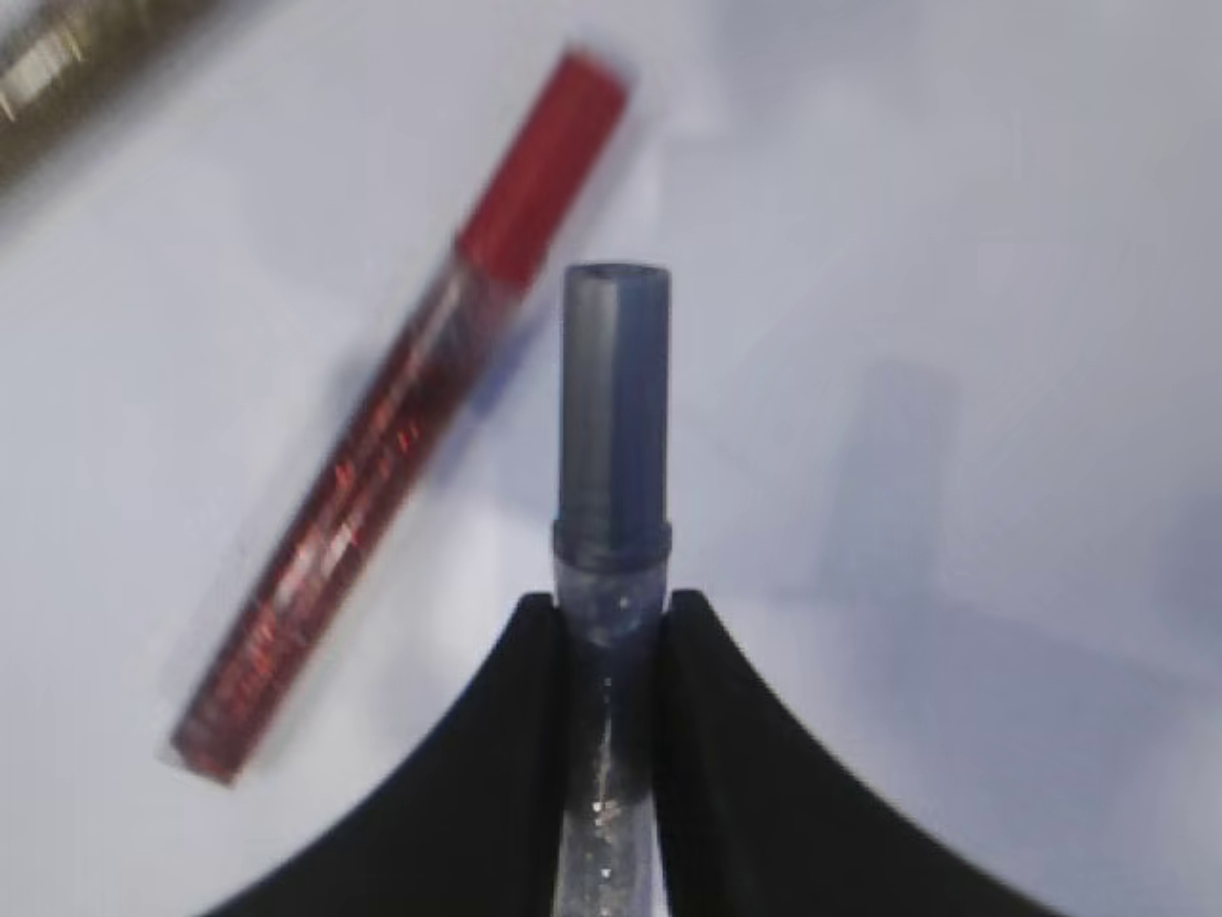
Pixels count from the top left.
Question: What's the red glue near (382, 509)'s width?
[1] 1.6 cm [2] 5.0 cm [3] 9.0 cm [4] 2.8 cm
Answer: 1

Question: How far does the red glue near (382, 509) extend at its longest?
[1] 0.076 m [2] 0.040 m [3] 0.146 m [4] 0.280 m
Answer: 3

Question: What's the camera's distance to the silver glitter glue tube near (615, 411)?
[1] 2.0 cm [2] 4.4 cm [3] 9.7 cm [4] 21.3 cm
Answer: 3

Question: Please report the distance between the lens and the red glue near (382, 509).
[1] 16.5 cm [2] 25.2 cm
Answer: 1

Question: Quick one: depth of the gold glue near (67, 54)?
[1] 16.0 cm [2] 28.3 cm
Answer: 1

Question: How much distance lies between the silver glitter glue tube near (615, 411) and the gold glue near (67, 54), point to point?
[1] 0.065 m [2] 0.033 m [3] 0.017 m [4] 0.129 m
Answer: 4

